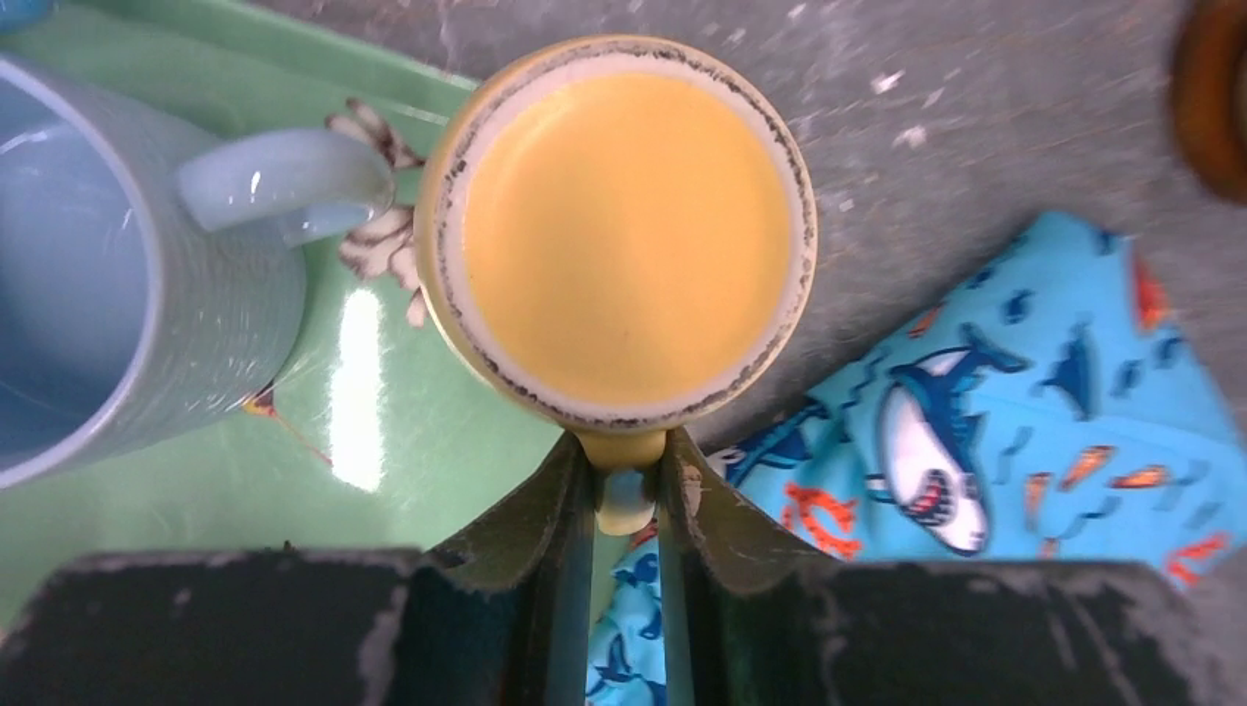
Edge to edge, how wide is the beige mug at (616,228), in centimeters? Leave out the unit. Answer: 5.7
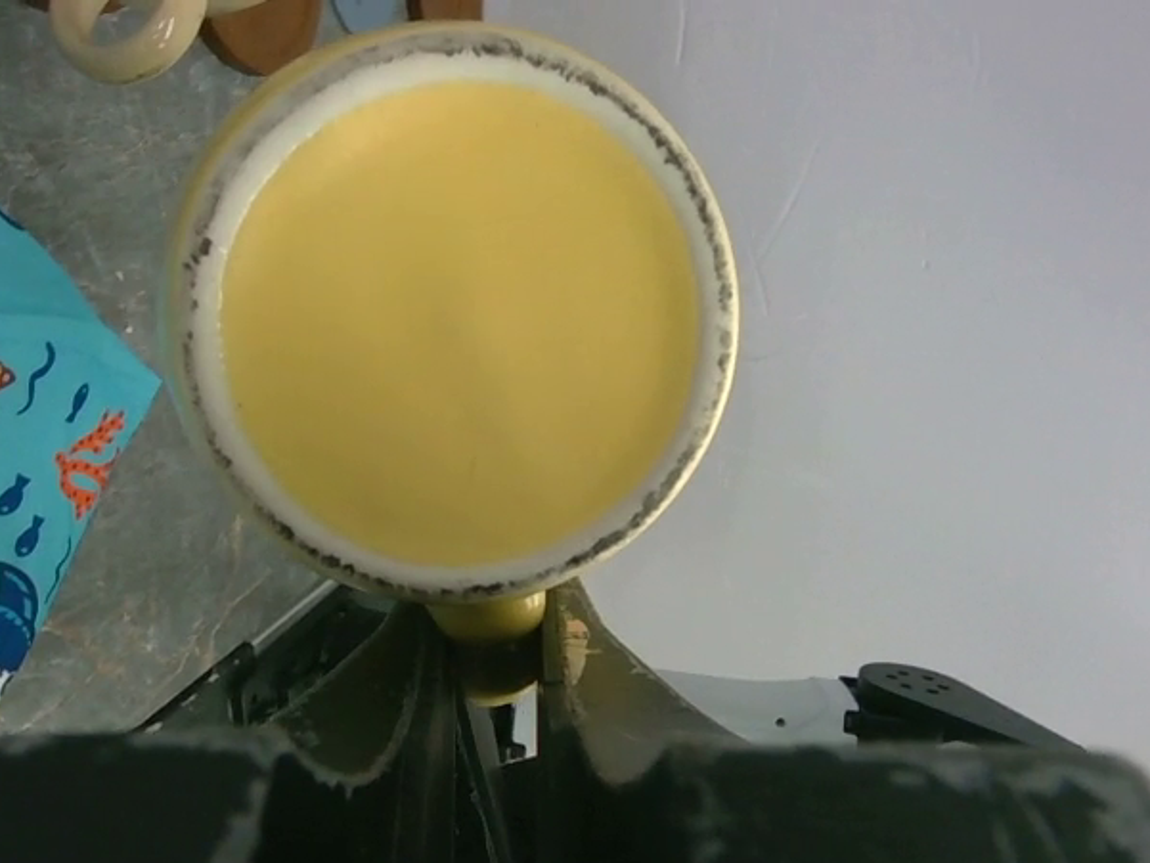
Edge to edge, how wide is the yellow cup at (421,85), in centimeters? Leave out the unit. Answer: 5.6
